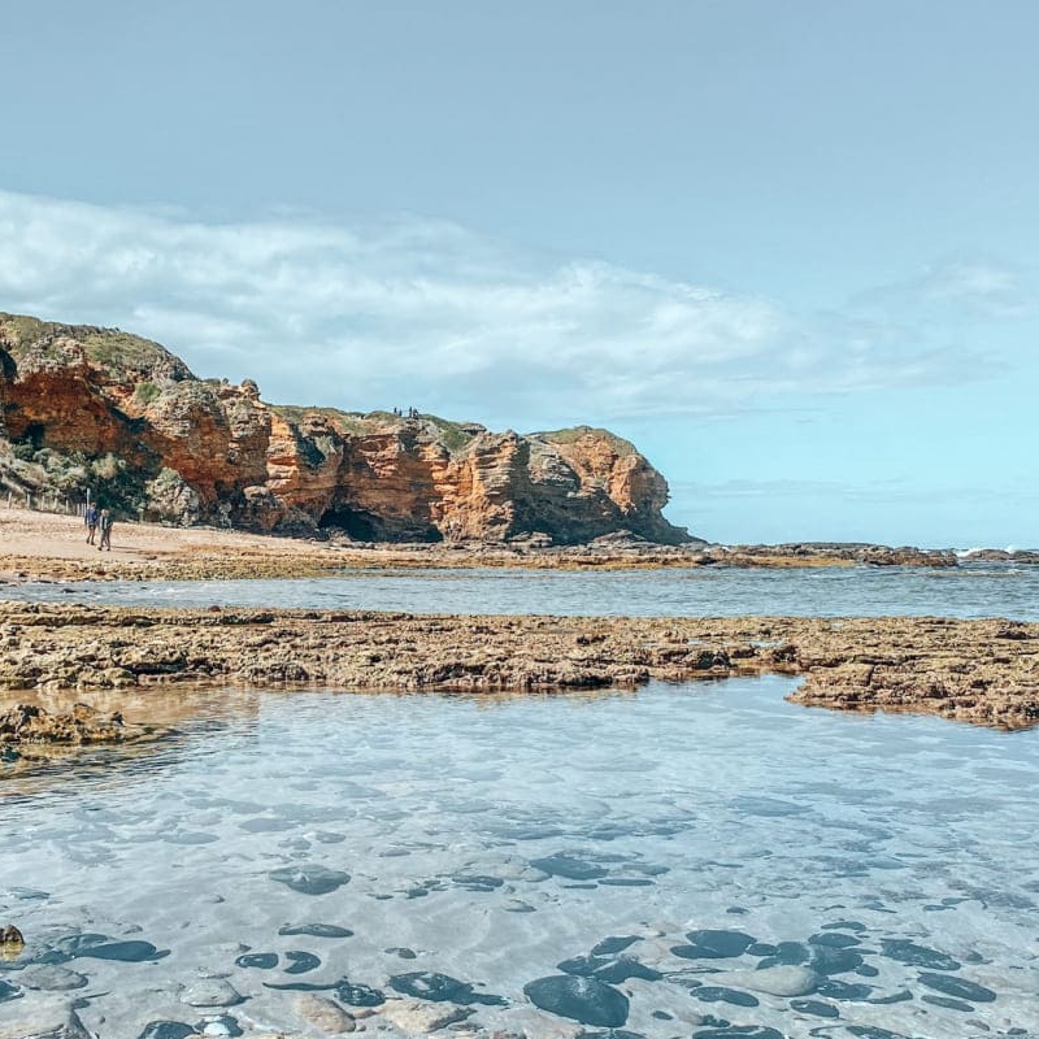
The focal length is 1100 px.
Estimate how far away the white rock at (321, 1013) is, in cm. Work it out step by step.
Endpoints: (298, 995), (350, 1031)
Physical size ≈ 20.0 cm
Size in the image = √((350 − 298)² + (1031 − 995)²) = 63 px
Depth = focal length × physical size ÷ size in the image = 1100 × 20.0 ÷ 63 = 349.2 cm
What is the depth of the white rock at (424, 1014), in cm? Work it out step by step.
Endpoints: (379, 1010), (468, 1016)
Physical size ≈ 28.5 cm
Size in the image = √((468 − 379)² + (1016 − 1010)²) = 89 px
Depth = focal length × physical size ÷ size in the image = 1100 × 28.5 ÷ 89 = 352.2 cm
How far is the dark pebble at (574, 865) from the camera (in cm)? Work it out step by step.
Endpoints: (532, 861), (607, 875)
Physical size ≈ 35.9 cm
Size in the image = √((607 − 532)² + (875 − 861)²) = 76 px
Depth = focal length × physical size ÷ size in the image = 1100 × 35.9 ÷ 76 = 519.6 cm
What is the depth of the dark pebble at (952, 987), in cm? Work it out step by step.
Endpoints: (920, 974), (995, 998)
Physical size ≈ 27.3 cm
Size in the image = √((995 − 920)² + (998 − 974)²) = 79 px
Depth = focal length × physical size ÷ size in the image = 1100 × 27.3 ÷ 79 = 380.1 cm
